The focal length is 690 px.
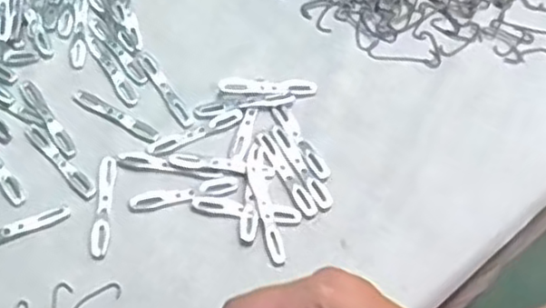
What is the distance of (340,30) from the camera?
524 mm

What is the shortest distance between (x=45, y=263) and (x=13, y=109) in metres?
0.118

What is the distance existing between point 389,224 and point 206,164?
12.4cm

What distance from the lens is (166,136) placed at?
46.3cm

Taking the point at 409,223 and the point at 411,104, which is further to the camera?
the point at 411,104

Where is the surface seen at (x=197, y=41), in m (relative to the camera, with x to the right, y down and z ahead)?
(-0.056, -0.083, 0.506)

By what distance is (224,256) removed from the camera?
1.385ft

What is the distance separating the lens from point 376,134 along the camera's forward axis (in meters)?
0.478

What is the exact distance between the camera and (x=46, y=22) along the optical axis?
0.505m

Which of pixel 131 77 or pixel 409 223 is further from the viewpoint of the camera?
pixel 131 77

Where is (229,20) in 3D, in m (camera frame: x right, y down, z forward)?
(-0.033, -0.101, 0.520)

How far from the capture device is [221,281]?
41.4 cm

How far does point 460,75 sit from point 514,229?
123 mm

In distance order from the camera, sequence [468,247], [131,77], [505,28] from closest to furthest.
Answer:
1. [468,247]
2. [131,77]
3. [505,28]

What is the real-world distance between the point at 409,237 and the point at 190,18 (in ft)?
0.751

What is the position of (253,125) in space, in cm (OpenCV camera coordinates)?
(-1.3, -1.9, 47.0)

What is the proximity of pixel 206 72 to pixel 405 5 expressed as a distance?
0.554 ft

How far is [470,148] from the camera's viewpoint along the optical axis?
47.8 centimetres

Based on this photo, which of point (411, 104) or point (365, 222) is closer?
point (365, 222)

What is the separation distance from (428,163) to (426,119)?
38 millimetres

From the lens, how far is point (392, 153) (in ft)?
1.539

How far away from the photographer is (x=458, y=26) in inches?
20.93

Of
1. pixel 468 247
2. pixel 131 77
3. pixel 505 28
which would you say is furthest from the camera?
pixel 505 28
